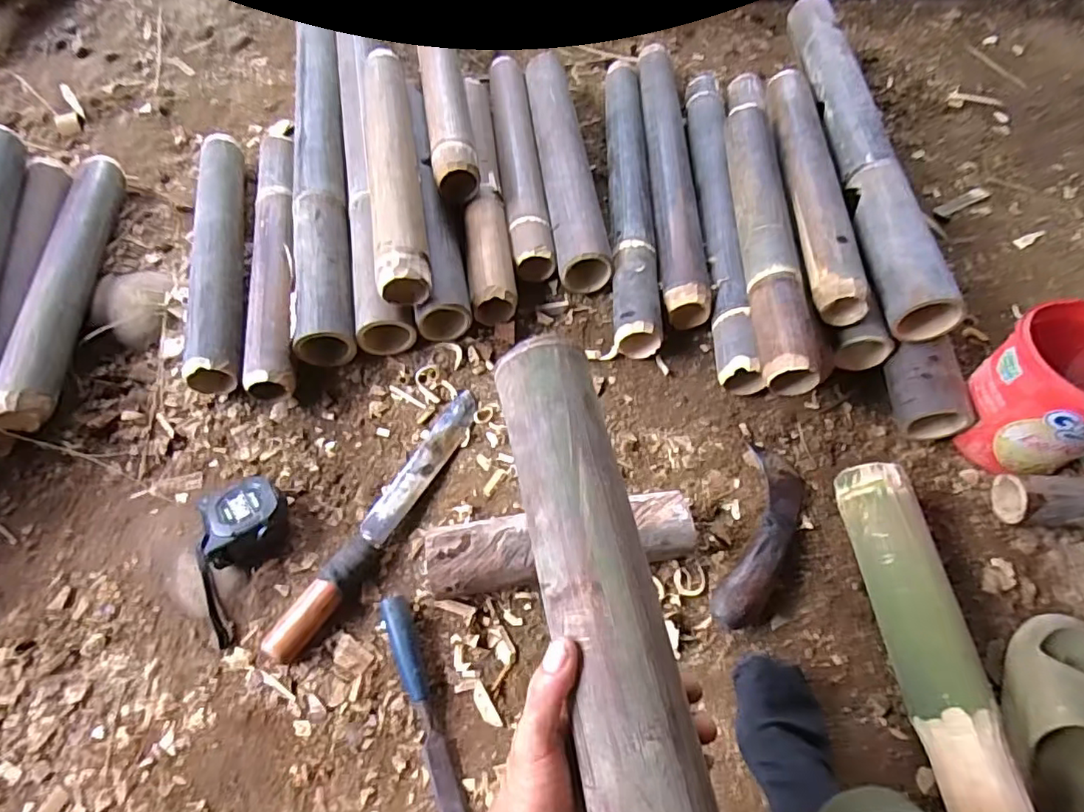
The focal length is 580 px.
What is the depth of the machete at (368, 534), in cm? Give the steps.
Edges: (475, 398), (270, 662)
Real size across the line of sight ≈ 36.9 cm
Size in pixels = √((475 − 270)² + (662 − 398)²) = 334 px
Depth = focal length × real size / size in pixels = 580 × 36.9 / 334 = 64.1 cm
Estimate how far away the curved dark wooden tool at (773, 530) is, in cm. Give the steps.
Edges: (778, 454), (734, 630)
Real size across the line of sight ≈ 19.6 cm
Size in pixels = √((778 − 734)² + (630 − 454)²) = 181 px
Depth = focal length × real size / size in pixels = 580 × 19.6 / 181 = 62.8 cm
